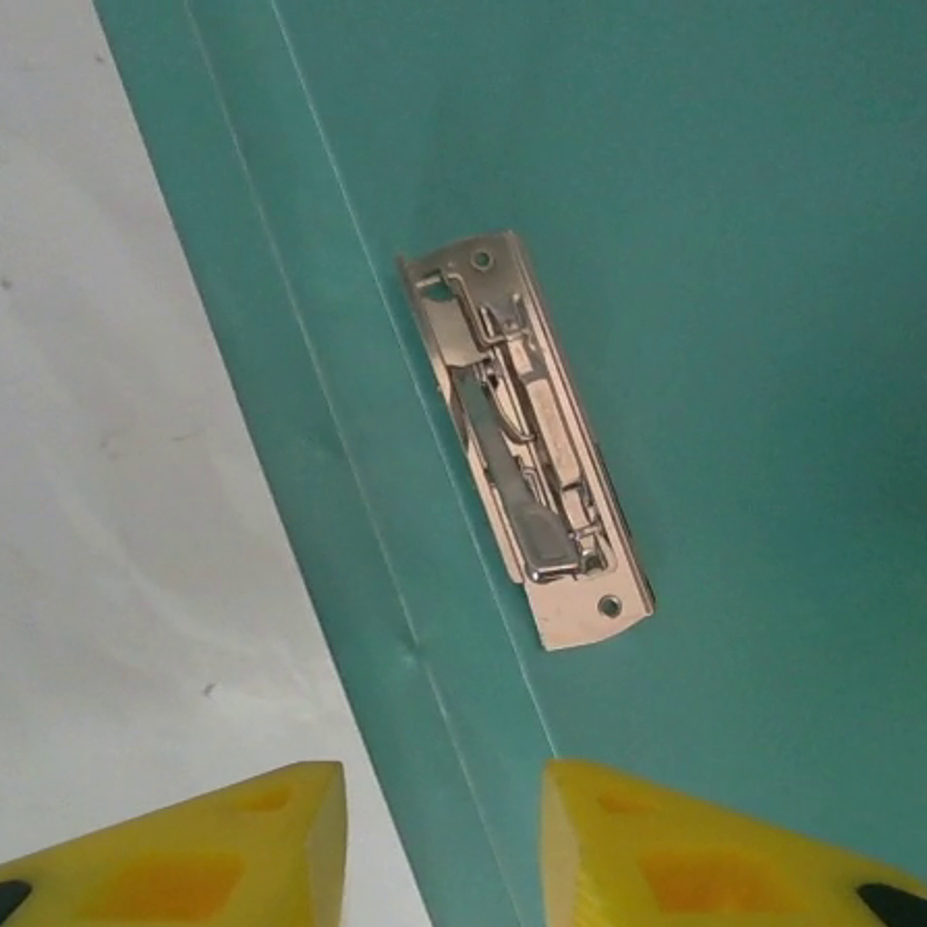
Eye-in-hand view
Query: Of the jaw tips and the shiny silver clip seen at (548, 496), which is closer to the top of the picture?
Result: the shiny silver clip seen at (548, 496)
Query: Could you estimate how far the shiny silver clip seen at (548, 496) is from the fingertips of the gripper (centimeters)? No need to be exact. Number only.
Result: 11
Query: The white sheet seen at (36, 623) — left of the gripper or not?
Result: yes
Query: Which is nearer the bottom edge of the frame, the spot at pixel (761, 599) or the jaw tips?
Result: the jaw tips
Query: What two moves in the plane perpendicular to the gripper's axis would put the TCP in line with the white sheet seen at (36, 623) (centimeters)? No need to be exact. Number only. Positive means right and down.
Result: -9, 3
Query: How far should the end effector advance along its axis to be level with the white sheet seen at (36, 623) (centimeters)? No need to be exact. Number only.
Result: 7
